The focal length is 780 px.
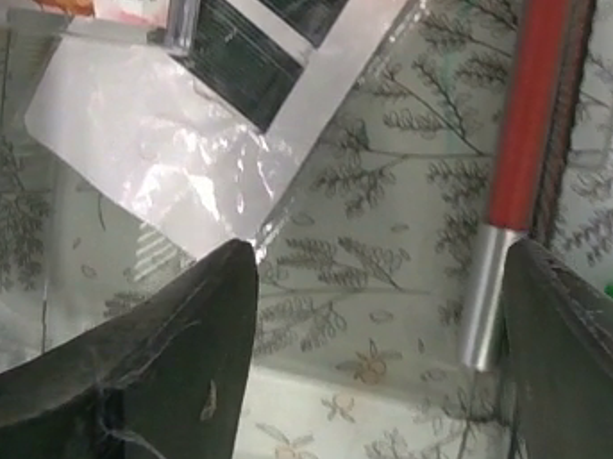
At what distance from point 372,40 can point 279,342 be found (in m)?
0.095

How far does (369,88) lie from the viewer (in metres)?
0.221

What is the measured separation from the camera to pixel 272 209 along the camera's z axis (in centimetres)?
23.3

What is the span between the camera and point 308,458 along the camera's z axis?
0.805ft

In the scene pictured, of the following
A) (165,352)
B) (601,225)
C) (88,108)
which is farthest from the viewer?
(88,108)

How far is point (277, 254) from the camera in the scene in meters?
0.236

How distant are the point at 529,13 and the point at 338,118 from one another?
62 millimetres

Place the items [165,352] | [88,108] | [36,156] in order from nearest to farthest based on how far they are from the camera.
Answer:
[165,352] < [88,108] < [36,156]

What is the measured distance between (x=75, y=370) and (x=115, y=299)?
0.552 ft

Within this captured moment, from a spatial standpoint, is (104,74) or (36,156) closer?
(104,74)

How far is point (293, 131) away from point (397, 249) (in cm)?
4.6

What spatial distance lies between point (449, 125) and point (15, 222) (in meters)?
0.142

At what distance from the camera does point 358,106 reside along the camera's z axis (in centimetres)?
22.2

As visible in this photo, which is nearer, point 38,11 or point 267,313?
point 38,11

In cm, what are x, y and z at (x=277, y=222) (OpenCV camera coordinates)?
(-0.8, -0.3, 23.4)

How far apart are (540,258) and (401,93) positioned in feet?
0.334

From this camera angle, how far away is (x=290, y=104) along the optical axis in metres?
0.223

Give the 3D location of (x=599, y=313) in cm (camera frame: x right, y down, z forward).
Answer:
(3.9, 1.1, 10.1)

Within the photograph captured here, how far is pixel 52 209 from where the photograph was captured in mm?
254

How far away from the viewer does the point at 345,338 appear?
0.772ft

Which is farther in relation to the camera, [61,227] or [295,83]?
[61,227]

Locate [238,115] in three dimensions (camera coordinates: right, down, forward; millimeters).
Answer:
(-19, -33, 224)

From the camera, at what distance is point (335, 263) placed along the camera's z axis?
0.761 feet
